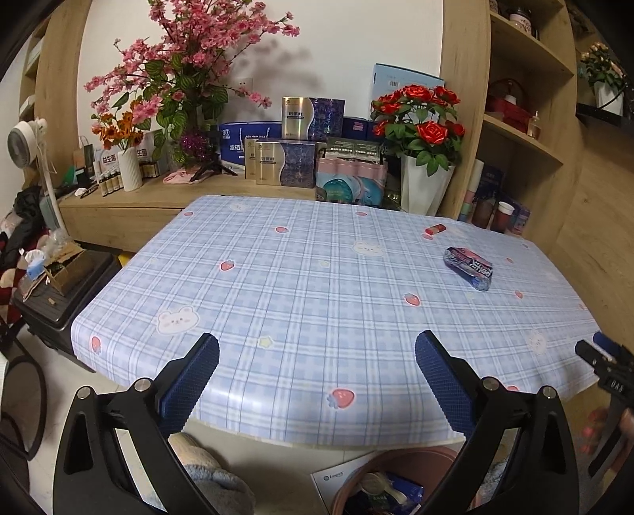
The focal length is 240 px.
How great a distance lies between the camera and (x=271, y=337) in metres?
0.305

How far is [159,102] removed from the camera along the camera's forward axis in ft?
1.633

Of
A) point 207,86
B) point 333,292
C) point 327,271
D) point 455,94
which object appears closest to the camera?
point 333,292

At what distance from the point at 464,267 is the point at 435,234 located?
0.171 metres

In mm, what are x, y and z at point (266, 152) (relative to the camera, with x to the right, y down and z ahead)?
(-171, -392, 787)

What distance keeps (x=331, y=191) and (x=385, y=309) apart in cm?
43.6

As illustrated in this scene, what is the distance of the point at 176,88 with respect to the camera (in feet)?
2.027

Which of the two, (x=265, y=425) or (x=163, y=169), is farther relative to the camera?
(x=163, y=169)

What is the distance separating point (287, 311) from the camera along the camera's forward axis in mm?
344

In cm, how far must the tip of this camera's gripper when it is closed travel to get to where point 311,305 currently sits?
23.0

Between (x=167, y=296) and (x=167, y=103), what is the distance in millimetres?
841

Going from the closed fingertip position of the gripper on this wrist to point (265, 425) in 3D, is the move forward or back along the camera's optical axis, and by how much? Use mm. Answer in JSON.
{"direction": "forward", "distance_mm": 89}

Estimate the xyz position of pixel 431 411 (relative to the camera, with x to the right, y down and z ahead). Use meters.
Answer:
(0.137, 0.174, 0.225)

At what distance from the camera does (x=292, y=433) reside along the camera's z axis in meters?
0.217

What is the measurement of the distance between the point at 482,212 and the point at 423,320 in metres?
0.630

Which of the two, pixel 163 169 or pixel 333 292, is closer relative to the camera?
pixel 333 292

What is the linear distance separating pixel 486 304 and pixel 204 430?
2.618 ft

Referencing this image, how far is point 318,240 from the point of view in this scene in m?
0.506

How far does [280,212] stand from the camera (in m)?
0.609

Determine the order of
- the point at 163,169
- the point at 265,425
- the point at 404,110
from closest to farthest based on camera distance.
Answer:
the point at 265,425
the point at 404,110
the point at 163,169

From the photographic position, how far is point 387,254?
48.7cm

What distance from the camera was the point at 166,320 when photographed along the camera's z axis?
302 millimetres

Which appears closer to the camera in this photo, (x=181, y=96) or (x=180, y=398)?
(x=180, y=398)

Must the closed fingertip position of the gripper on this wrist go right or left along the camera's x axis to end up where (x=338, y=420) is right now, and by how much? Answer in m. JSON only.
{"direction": "right", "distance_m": 0.026}

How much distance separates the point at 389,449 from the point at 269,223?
50.0cm

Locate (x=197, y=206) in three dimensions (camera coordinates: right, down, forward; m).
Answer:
(-0.334, -0.162, 0.620)

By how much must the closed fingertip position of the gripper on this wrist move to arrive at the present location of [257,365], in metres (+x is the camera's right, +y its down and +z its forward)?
(-0.069, 0.087, 0.139)
